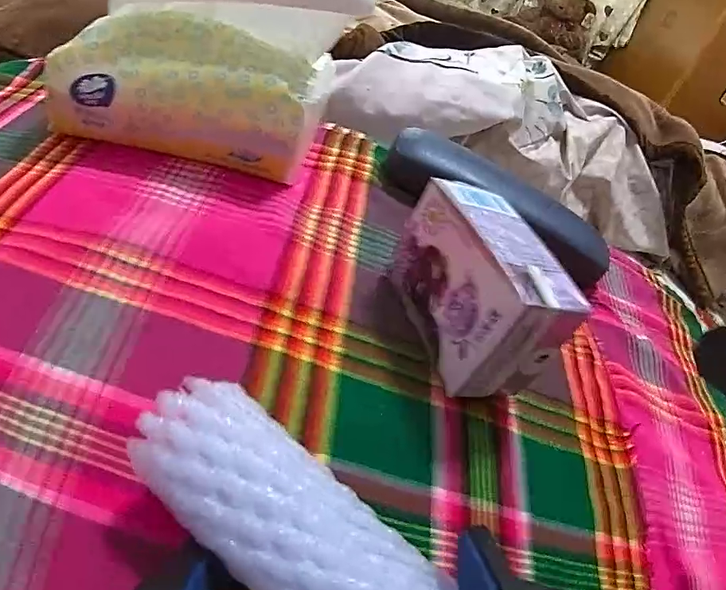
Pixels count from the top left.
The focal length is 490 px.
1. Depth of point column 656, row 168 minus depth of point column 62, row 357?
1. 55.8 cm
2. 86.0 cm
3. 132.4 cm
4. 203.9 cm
1. 55.8 cm
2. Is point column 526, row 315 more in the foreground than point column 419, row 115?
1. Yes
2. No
1. Yes
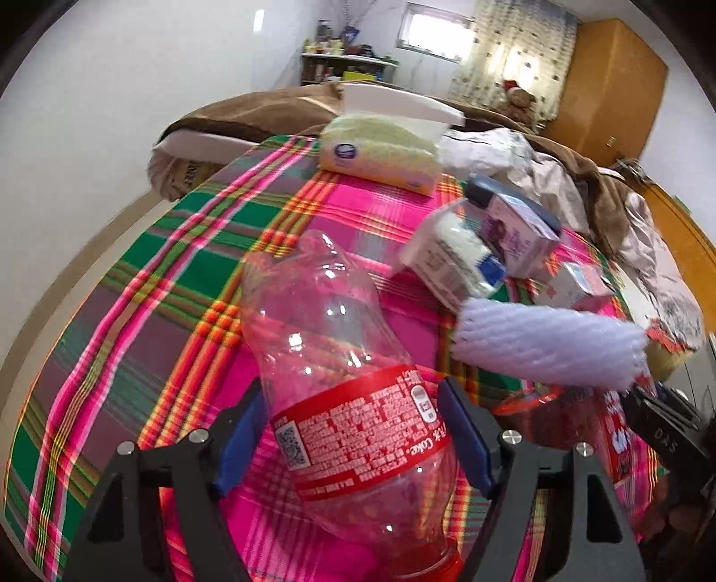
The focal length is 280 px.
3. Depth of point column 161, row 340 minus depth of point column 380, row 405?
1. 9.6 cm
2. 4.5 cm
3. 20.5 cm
2. 4.5 cm
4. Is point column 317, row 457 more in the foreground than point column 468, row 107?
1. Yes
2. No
1. Yes
